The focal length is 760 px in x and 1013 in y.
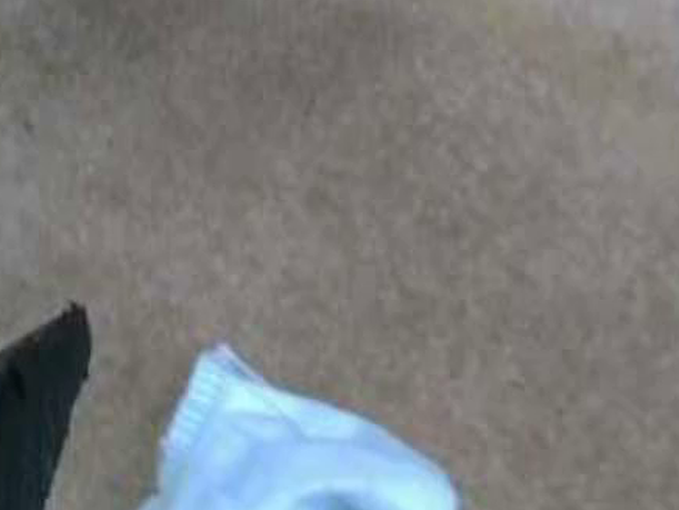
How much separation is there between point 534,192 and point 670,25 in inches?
5.65

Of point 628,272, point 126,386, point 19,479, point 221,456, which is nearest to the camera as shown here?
point 19,479

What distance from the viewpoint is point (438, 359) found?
0.264m

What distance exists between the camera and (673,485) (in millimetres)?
249

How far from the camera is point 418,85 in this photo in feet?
1.135

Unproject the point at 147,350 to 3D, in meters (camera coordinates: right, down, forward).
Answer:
(-0.063, 0.024, 0.250)

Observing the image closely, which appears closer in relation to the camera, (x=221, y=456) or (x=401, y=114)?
(x=221, y=456)

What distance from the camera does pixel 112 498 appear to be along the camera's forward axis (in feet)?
0.723

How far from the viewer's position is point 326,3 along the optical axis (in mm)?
369

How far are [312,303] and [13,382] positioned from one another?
17.3cm

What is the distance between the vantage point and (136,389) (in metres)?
0.241

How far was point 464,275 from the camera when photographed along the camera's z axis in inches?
11.34

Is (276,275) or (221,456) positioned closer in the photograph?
(221,456)

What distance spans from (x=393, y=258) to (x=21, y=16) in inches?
7.07

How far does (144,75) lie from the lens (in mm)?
323

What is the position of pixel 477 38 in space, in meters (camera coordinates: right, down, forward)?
(0.067, -0.077, 0.372)

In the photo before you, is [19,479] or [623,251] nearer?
[19,479]

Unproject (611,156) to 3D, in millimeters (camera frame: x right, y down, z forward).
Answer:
(120, -32, 339)

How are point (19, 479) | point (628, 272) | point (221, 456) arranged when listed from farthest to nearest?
point (628, 272), point (221, 456), point (19, 479)

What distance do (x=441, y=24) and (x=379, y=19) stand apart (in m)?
0.031

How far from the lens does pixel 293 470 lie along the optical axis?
0.168 m

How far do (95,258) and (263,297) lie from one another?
0.196 ft

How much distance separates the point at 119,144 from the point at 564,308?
0.177 m
